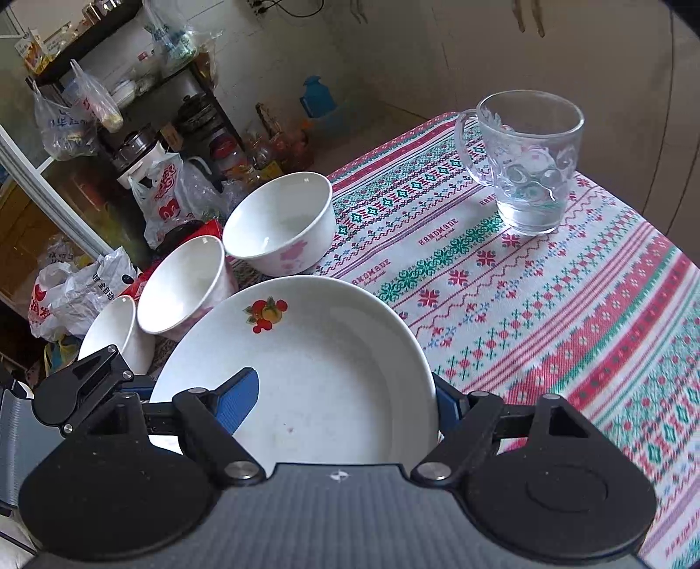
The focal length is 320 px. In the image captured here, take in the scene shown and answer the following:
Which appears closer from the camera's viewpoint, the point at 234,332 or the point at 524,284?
the point at 234,332

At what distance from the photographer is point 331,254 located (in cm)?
29.8

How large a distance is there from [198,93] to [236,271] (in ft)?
4.529

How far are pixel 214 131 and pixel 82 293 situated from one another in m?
0.939

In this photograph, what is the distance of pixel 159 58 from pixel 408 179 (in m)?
1.220

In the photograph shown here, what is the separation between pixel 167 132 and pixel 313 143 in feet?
2.323

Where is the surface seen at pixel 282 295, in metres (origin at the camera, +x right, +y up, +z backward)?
(-0.031, 0.003, -0.178)

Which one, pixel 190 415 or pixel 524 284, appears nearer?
pixel 190 415

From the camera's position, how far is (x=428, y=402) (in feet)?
0.377

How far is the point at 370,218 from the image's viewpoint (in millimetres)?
304

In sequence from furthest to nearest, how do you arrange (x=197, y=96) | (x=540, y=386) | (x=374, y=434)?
(x=197, y=96) → (x=540, y=386) → (x=374, y=434)

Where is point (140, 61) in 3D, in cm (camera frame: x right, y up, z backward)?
(-90.6, 108.7, -96.4)

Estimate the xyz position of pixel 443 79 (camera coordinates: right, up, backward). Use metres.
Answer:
(0.371, 0.787, -0.921)

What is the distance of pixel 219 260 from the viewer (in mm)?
265

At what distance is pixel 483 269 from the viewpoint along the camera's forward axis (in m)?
0.231

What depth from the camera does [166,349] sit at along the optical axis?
313 mm

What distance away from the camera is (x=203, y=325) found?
0.185 metres

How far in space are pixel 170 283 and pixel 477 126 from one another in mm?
400

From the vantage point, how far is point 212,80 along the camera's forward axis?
1046 millimetres

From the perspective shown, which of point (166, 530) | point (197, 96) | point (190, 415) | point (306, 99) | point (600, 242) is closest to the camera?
point (166, 530)

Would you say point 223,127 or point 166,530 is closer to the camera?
point 166,530

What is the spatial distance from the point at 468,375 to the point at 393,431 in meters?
0.087

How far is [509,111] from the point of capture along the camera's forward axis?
193mm
